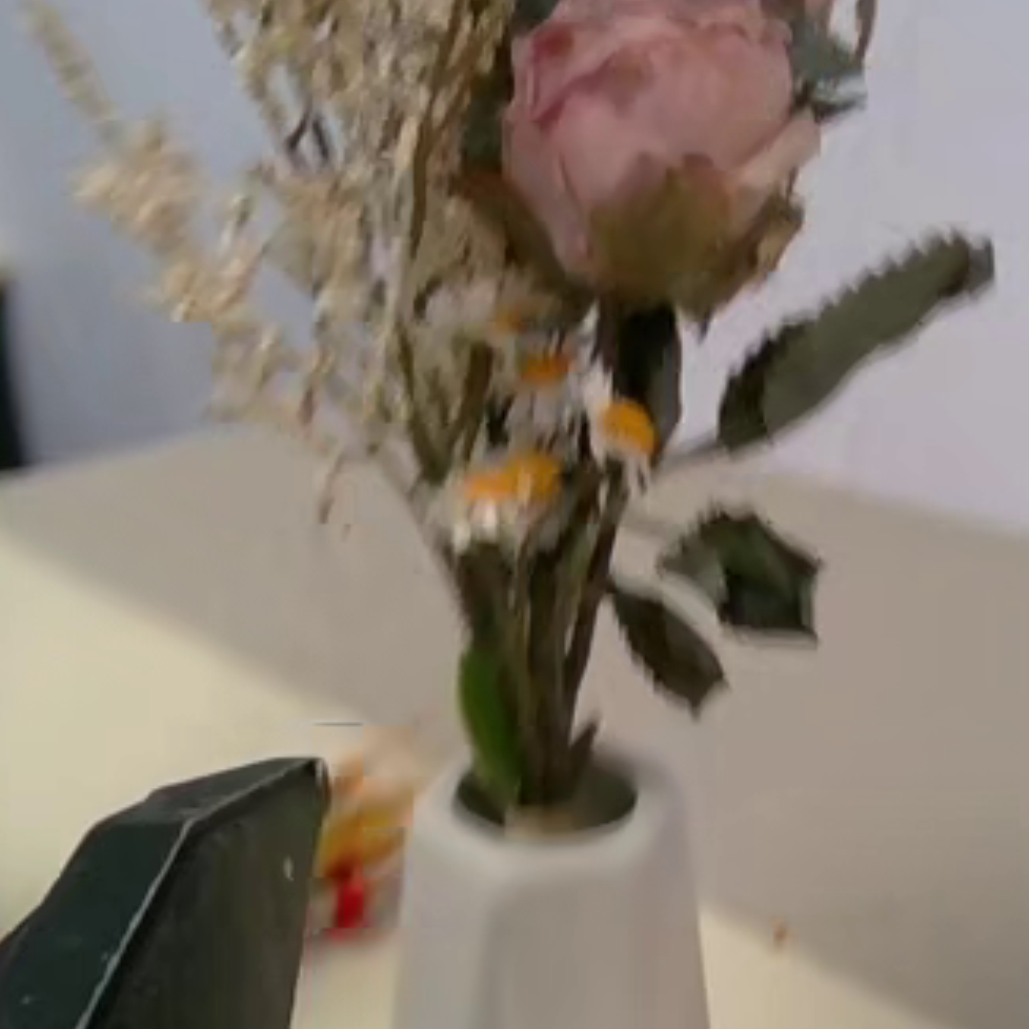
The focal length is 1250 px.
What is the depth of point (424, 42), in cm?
15.4
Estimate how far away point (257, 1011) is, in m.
0.08
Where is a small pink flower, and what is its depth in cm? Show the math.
Location: (654, 115)
Endpoints: (543, 229), (762, 10)
Size in pixels = sqrt((762 - 543)**2 + (229 - 10)**2) = 310 px
Real size ~ 3.7 cm
Depth = focal length * real size / size in pixels = 1250 * 3.7 / 310 = 14.9 cm
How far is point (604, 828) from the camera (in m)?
0.19
